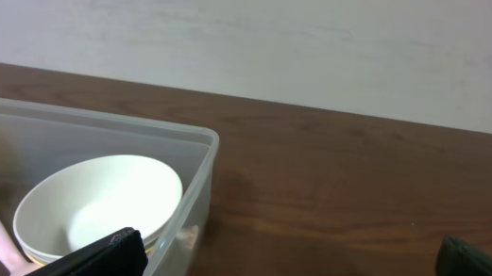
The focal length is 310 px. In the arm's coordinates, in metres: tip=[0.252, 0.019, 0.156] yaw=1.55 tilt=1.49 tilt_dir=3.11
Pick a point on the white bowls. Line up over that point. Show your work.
White bowls: at (95, 208)
Where the gripper would land: below the image
Offset right in the image ≈ -0.161 m
Offset up in the image ≈ 0.139 m
Image right, in the arm's axes = (cos(yaw), sin(yaw)) = (cos(1.55), sin(1.55)) = (0.021, 1.000)
Image up, in the arm's axes = (-sin(yaw), cos(yaw)) = (-1.000, 0.021)
Move = offset right * image right + offset up * image up = -0.161 * (0.021, 1.000) + 0.139 * (-1.000, 0.021) = (-0.142, -0.158) m
New position = tip + move = (0.252, 0.019) + (-0.142, -0.158) = (0.110, -0.139) m
Distance to move = sqrt((-0.142)^2 + (-0.158)^2) = 0.212 m
Lined up to begin with (within 0.02 m)? 0.212 >= 0.02, so no
